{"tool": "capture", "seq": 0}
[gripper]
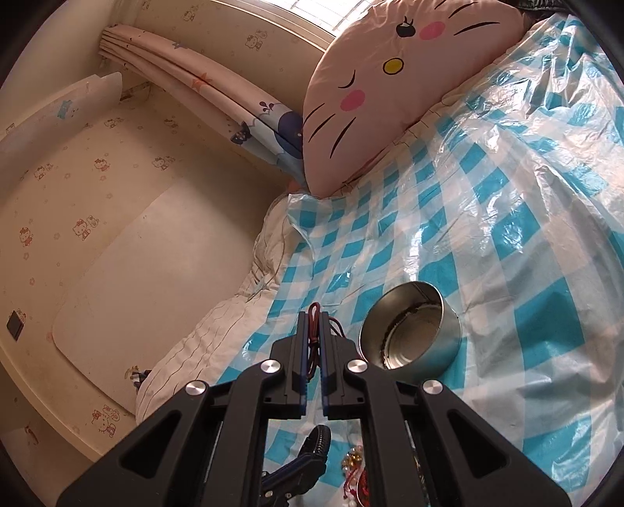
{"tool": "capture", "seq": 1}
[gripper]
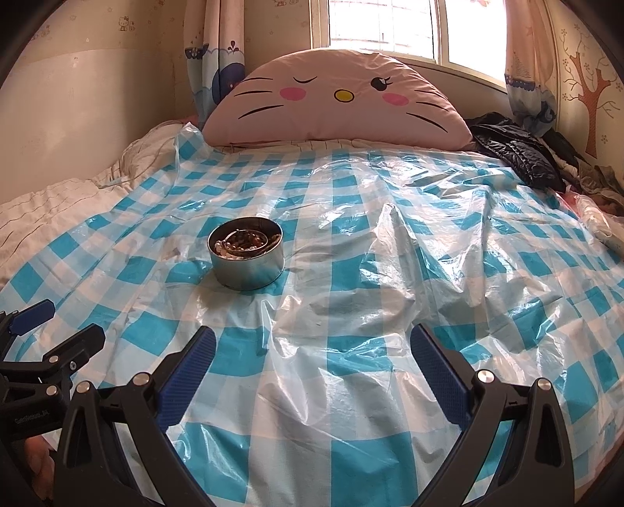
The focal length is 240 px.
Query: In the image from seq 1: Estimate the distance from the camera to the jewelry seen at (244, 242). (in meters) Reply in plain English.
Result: It's about 0.307 meters away.
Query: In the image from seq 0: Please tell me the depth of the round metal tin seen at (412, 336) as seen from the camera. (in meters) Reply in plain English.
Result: That's 0.245 meters.
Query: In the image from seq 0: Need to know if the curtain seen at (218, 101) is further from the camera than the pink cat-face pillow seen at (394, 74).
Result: yes
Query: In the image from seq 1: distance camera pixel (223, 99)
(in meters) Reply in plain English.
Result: It's roughly 0.807 meters from the lens.
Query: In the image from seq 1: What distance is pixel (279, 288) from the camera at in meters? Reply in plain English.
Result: About 0.286 meters.
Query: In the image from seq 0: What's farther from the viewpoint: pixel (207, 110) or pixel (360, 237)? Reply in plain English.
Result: Pixel (207, 110), it's more distant.
